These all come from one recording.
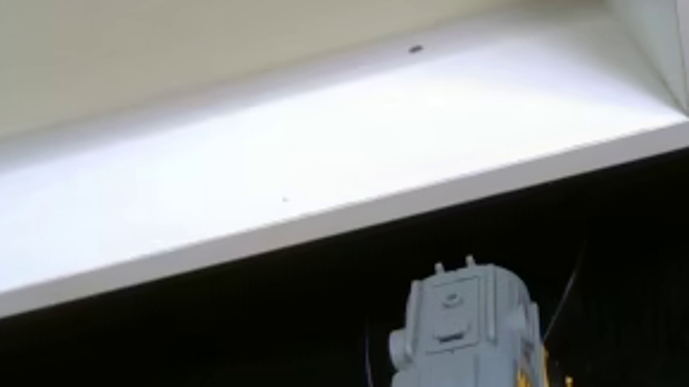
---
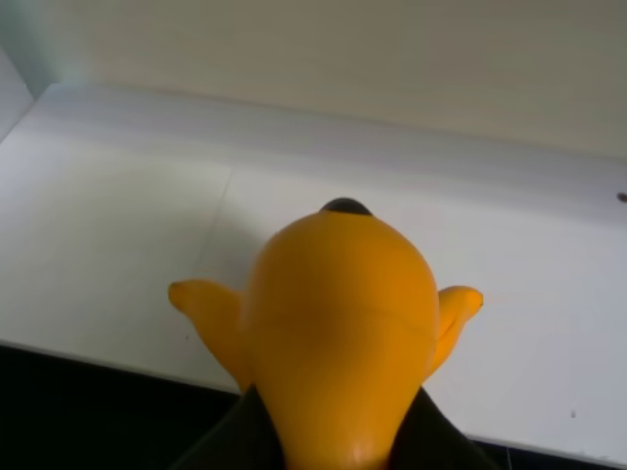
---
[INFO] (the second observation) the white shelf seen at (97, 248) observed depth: 9.3 in
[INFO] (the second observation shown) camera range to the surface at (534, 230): 9.7 in
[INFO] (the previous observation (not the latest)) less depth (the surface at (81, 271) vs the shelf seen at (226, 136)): the surface at (81, 271)
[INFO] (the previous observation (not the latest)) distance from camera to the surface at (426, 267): 16.5 in
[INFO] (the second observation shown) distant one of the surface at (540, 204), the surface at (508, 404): the surface at (540, 204)
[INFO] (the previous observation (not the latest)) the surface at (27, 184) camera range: 17.5 in
